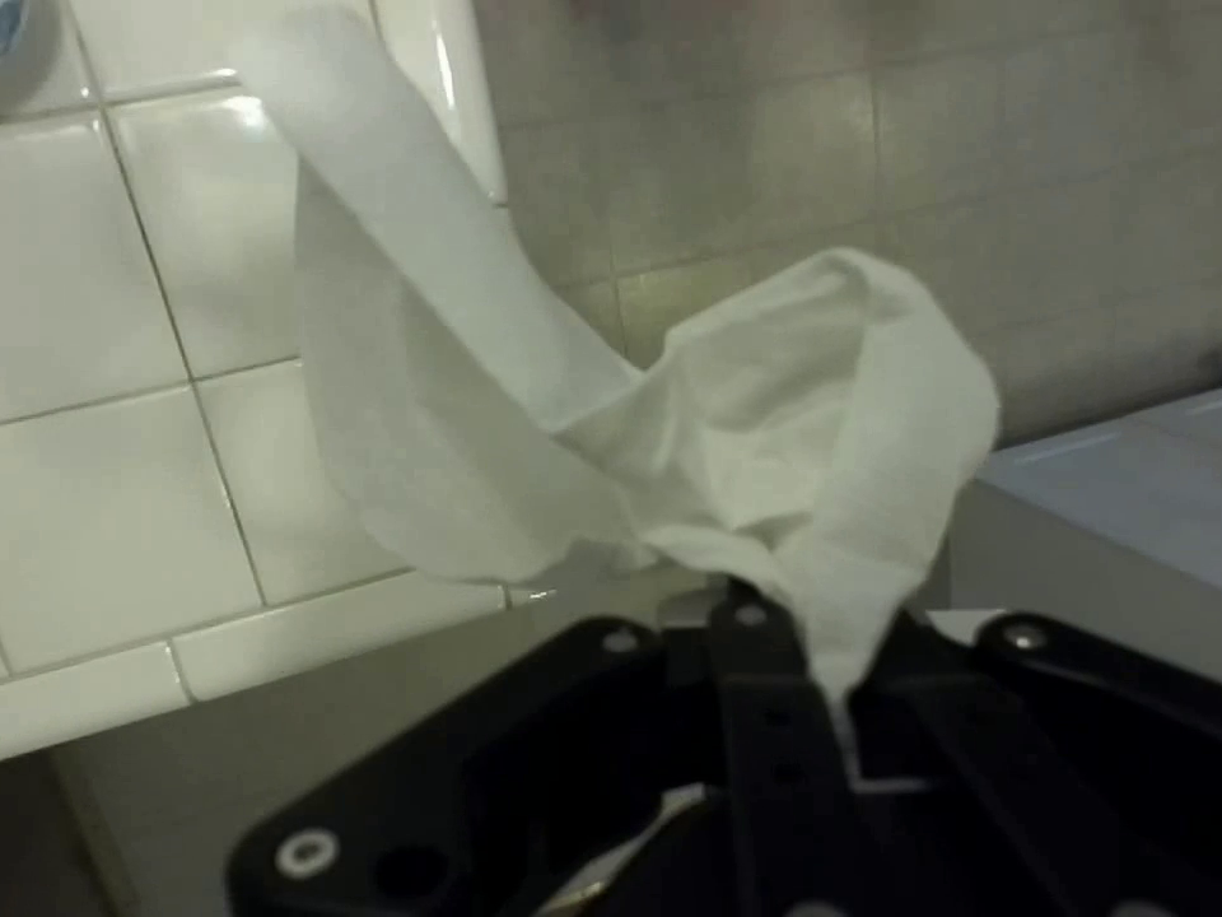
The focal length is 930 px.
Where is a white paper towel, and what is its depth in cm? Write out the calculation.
Location: (768, 460)
Edges: (297, 249), (937, 548)
Span in pixels = sqrt((937 - 297)^2 + (548 - 249)^2) = 706 px
Real span: about 11.7 cm
Distance = focal length * real span / span in pixels = 930 * 11.7 / 706 = 15.4 cm
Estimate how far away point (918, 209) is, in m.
1.500
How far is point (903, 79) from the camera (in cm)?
143.3
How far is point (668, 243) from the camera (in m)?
1.448
